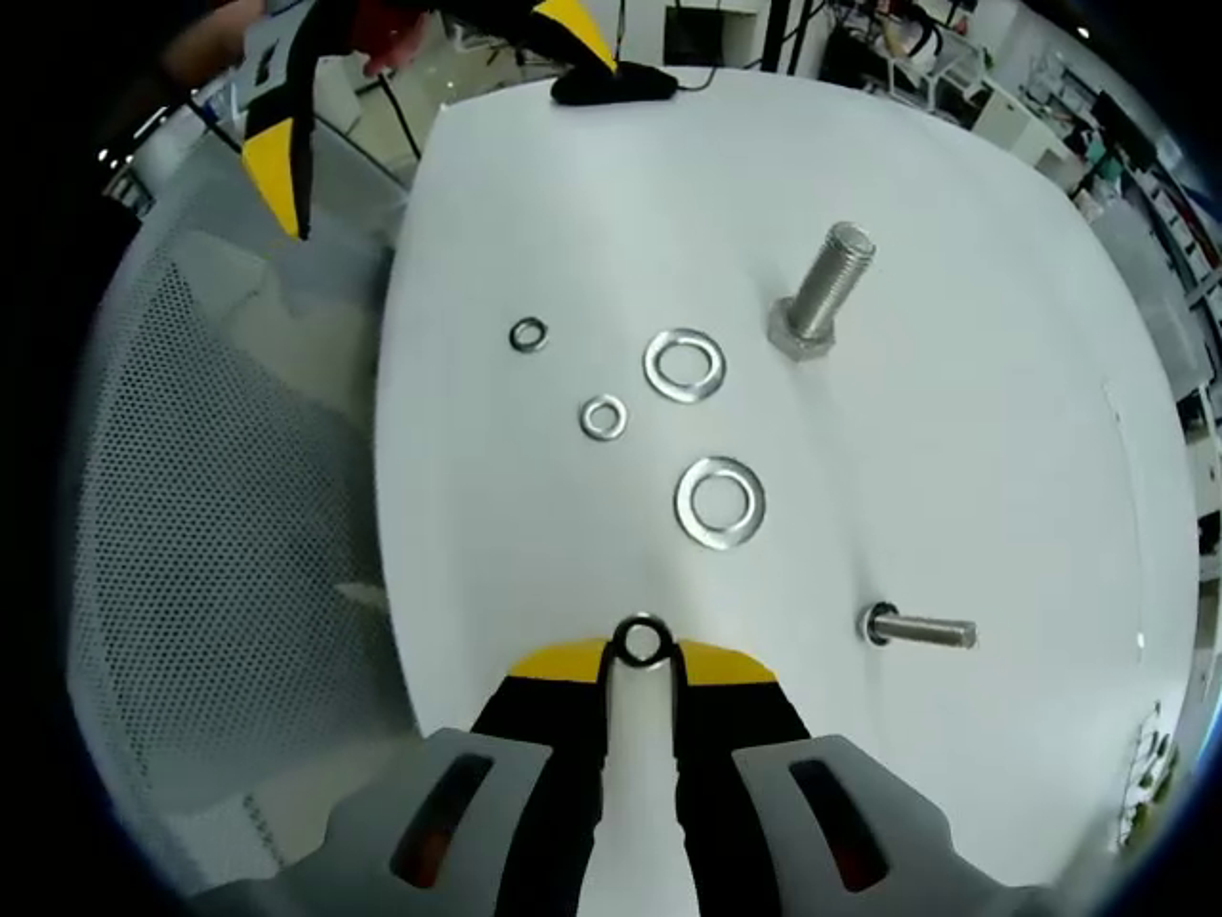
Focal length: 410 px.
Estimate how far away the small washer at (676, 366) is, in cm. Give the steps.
Real span ≈ 3.5 cm
Opposite edges: (644, 366), (724, 366)
Span in pixels = 724 - 644 = 80 px
Distance = focal length × real span / span in pixels = 410 × 3.5 / 80 = 17.9 cm
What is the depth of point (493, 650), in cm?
14.4
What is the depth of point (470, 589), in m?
0.151
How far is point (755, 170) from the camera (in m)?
0.211
